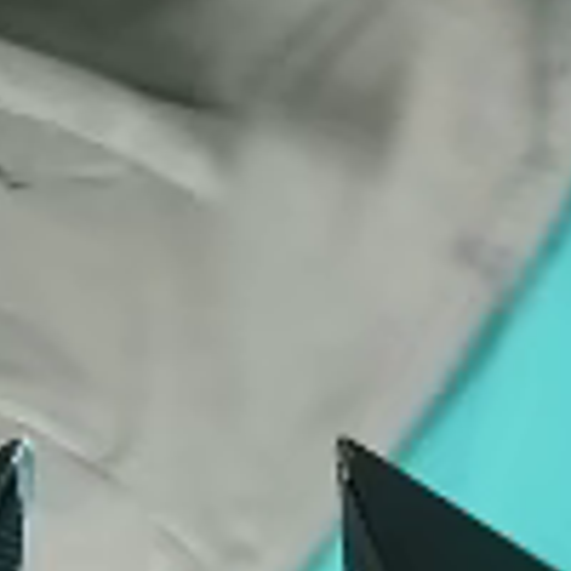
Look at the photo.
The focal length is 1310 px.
**Question:** Need depth of the point at x=122, y=311 from the camera.
A. 0.59 m
B. 0.36 m
**Answer:** B

**Question:** what is distance of the point at x=157, y=8 to the camera
A. 0.48 m
B. 0.30 m
**Answer:** B

**Question:** How distant is the point at x=236, y=128 from the point at x=236, y=476?
A. 0.10 m
B. 0.05 m
C. 0.20 m
**Answer:** A

**Question:** Could you estimate how far the point at x=236, y=476 is from the camera?
A. 0.64 m
B. 0.20 m
C. 0.36 m
**Answer:** C

**Question:** How much farther from the camera is the point at x=236, y=128 than the point at x=453, y=562?
A. 0.21 m
B. 0.44 m
**Answer:** A

**Question:** Camera-wise, the point at x=77, y=242 or the point at x=385, y=516, which is closer?
A. the point at x=385, y=516
B. the point at x=77, y=242
**Answer:** A

**Question:** How far is the point at x=385, y=516 to the point at x=157, y=8?
A. 0.52 m
B. 0.31 m
C. 0.19 m
D. 0.11 m
**Answer:** C

**Question:** In three-dimensional space, how far apart are the point at x=453, y=562 and the point at x=122, y=311?
A. 0.57 m
B. 0.88 m
C. 0.24 m
D. 0.37 m
**Answer:** C

